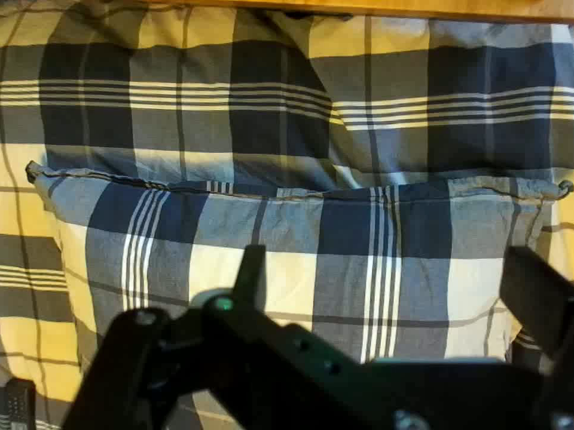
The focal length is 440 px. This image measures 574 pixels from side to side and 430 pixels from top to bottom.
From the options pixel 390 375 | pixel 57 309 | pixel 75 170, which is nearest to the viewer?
pixel 390 375

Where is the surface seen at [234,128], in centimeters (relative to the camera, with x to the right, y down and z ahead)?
(-7.6, -12.5, 63.2)

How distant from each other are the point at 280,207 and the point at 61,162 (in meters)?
0.391

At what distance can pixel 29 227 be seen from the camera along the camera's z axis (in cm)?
76.3

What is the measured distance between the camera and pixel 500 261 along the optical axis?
1.669 ft

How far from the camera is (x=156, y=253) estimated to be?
563mm

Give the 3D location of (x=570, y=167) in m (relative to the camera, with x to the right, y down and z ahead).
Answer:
(0.350, -0.059, 0.534)

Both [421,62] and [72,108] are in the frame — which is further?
[72,108]

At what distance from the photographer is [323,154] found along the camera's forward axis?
61.2 cm

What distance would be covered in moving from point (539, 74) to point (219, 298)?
55.4 centimetres

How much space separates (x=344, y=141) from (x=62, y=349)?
63.4 centimetres

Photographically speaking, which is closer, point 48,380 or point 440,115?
point 440,115

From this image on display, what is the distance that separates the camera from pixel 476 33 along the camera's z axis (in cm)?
53.4

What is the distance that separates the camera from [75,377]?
2.689ft

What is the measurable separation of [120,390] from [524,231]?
0.529m

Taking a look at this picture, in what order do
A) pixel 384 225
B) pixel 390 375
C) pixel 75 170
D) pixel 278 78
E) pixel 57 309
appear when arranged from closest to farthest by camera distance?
1. pixel 390 375
2. pixel 384 225
3. pixel 278 78
4. pixel 75 170
5. pixel 57 309

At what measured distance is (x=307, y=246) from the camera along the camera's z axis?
1.712 feet

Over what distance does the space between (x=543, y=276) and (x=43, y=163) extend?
29.98 inches

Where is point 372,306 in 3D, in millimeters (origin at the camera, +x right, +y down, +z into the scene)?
(98, 104, 496)

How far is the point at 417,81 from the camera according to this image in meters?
0.560

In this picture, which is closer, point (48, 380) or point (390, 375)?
point (390, 375)

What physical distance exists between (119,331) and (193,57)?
0.589 meters

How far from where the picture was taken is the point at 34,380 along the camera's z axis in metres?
0.844
